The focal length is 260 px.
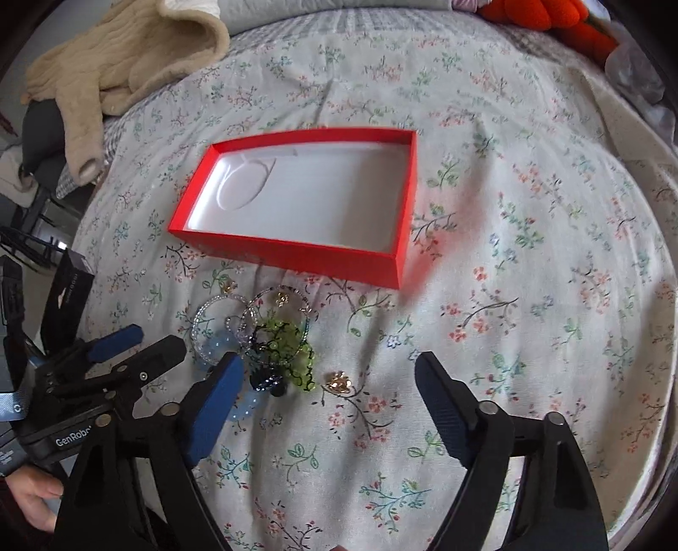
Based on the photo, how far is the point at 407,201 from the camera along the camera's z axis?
132 mm

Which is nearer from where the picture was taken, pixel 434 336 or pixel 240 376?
pixel 240 376

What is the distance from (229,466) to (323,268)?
0.172 metres

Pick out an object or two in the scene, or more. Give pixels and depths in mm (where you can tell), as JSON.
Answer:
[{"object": "small gold earring", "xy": [339, 382], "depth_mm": 164}, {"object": "black box", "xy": [68, 293]}, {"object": "beige knitted garment", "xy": [118, 64]}, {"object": "green bead bracelet", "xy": [288, 339]}]

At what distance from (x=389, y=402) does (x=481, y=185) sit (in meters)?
0.181

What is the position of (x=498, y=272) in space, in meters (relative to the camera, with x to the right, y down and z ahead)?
(0.120, -0.010, 0.160)

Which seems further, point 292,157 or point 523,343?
point 292,157

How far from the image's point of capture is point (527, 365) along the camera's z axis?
137mm

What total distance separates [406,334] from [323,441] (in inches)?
3.53

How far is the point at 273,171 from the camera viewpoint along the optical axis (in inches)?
7.39

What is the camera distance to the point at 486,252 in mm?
163

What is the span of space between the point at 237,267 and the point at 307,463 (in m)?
0.166

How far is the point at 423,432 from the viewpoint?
139 millimetres

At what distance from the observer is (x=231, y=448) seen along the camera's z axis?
165 mm

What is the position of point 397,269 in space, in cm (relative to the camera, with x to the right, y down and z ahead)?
(3.5, -0.9, 13.8)

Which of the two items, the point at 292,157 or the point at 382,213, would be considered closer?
the point at 382,213

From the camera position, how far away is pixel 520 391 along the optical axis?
134 mm

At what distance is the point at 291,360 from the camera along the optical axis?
17.3 centimetres
